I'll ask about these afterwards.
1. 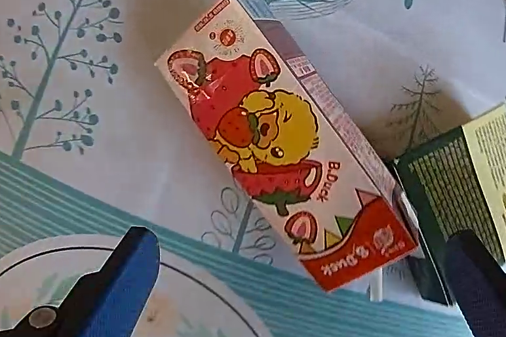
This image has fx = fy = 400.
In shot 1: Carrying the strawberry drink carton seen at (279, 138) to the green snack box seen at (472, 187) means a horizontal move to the right in the frame.
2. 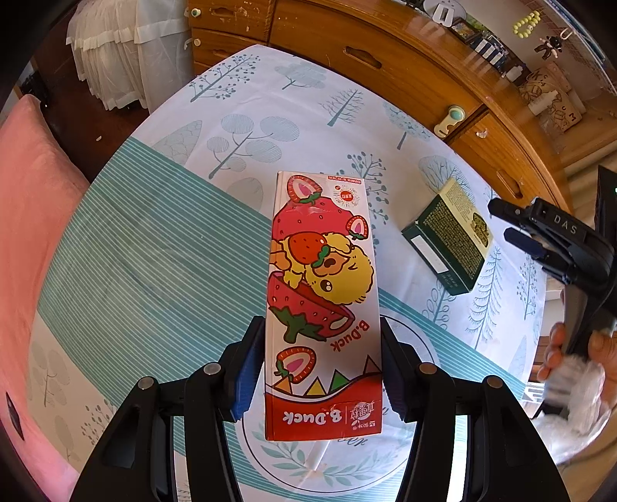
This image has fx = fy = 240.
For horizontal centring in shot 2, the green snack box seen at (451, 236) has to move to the left.
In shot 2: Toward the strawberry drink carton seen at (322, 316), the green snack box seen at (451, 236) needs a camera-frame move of 0.126 metres left, 0.050 metres down and 0.103 metres back.
